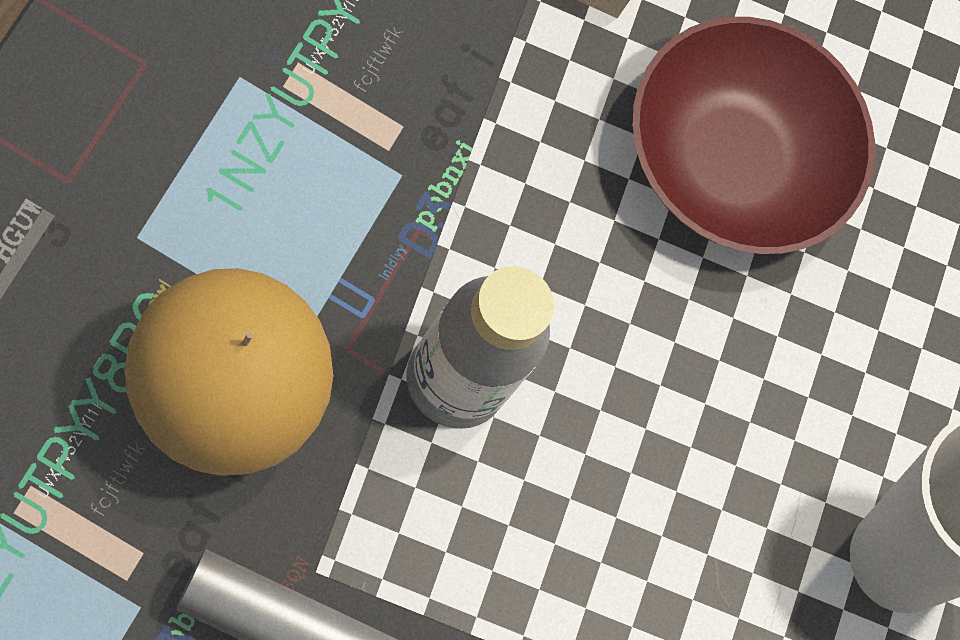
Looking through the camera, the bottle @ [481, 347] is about 4.1 feet away.
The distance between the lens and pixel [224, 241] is 4.4 feet.
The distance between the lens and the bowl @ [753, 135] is 4.6 feet.
